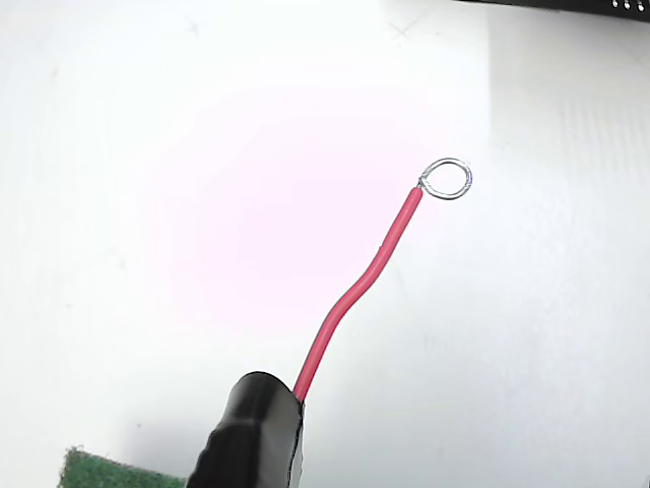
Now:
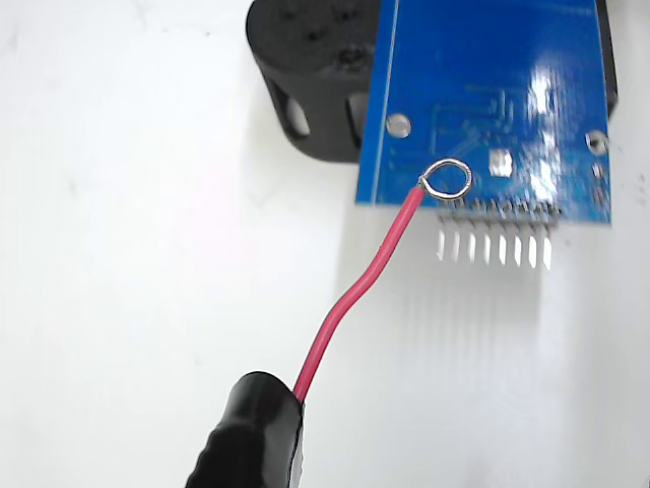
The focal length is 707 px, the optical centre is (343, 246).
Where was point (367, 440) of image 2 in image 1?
[542, 229]
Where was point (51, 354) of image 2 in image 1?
[169, 169]
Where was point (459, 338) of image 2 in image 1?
[615, 138]
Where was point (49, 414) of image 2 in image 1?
[161, 230]
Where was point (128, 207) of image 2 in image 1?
[266, 37]
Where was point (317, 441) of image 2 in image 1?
[490, 231]
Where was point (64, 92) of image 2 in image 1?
out of view
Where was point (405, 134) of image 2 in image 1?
out of view
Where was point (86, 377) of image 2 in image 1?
[214, 187]
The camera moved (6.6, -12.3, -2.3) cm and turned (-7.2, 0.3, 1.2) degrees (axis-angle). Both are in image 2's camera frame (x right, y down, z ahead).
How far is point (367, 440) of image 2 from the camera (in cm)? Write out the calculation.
Match in image 1: (542, 229)
Lens distortion: too large to triangulate
Depth ~ 28.5 cm
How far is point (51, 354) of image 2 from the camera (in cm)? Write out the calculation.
Match in image 1: (169, 169)
Lens distortion: too large to triangulate
Depth ~ 31.6 cm
